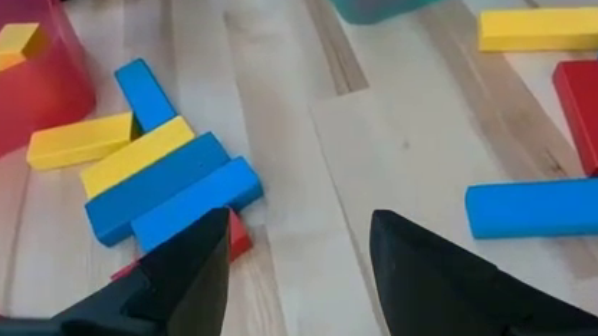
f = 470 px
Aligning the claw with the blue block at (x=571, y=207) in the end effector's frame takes 139 millimeters to the right and 47 millimeters down.
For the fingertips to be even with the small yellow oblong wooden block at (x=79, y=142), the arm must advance 199 millimeters.
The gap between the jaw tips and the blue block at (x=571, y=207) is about 179 millimeters.
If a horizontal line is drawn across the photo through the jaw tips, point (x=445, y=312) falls below it.
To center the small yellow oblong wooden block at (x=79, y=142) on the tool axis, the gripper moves 134 millimeters to the left and 48 millimeters down.
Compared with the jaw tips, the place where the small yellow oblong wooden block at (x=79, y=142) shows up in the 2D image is higher.
